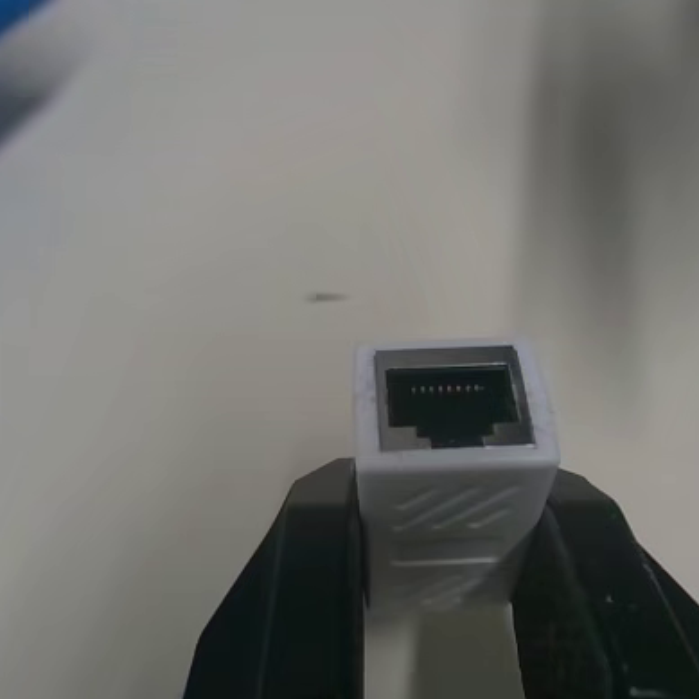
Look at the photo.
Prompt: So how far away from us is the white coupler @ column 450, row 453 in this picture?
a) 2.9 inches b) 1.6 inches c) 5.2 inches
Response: a

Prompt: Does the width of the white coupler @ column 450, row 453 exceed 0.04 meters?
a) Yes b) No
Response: b

